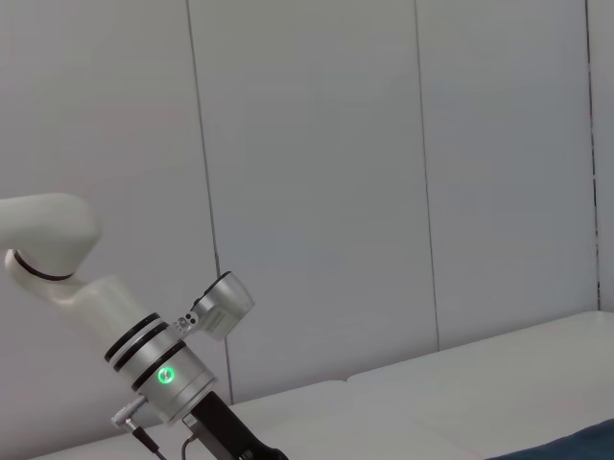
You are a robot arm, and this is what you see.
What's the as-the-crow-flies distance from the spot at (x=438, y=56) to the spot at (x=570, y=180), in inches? 14.0 in
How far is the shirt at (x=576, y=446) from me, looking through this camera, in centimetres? 62.2 cm
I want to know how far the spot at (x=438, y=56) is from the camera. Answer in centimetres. 95.7 cm
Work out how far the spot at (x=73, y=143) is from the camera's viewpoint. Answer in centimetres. 74.8 cm
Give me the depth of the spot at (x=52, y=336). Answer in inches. 29.9 in
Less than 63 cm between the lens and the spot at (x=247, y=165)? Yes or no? no
